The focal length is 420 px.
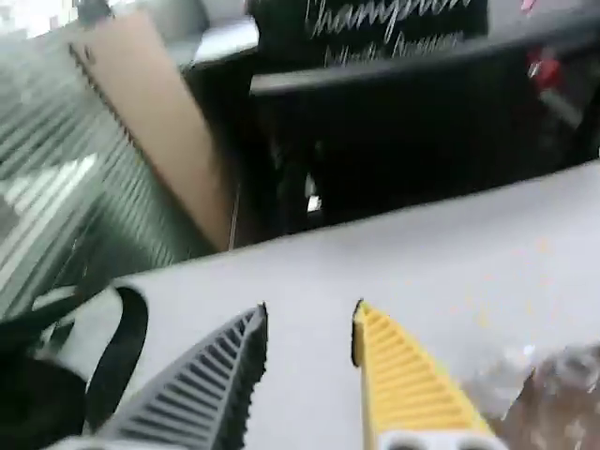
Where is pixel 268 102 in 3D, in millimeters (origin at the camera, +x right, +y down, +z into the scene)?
(-41, -158, 546)

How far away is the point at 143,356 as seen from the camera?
483mm

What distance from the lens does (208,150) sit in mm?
1397

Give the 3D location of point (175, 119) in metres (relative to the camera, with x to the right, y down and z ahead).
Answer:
(-0.360, -0.305, 1.221)

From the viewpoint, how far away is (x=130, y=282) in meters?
0.588

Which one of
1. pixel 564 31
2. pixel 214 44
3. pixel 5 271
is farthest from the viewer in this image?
pixel 214 44

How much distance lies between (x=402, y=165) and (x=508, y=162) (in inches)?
6.38

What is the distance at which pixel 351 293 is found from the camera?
0.460 meters

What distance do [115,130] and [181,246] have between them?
0.328 metres

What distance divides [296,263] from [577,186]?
1.089 ft

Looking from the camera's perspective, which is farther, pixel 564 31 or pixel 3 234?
pixel 3 234

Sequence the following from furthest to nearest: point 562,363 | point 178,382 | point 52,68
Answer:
point 52,68, point 562,363, point 178,382

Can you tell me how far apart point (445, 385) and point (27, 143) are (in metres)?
0.849

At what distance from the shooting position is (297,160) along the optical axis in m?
0.669

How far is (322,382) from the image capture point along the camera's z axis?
394 millimetres

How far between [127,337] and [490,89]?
531 mm

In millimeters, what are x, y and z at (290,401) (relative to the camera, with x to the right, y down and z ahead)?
(-10, 162, 390)

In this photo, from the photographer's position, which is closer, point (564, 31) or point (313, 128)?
point (564, 31)

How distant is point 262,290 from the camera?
0.505 m

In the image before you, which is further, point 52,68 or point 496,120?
point 52,68

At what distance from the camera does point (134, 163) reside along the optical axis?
1002mm

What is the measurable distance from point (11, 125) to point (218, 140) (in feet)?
2.687

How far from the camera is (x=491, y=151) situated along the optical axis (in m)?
0.632
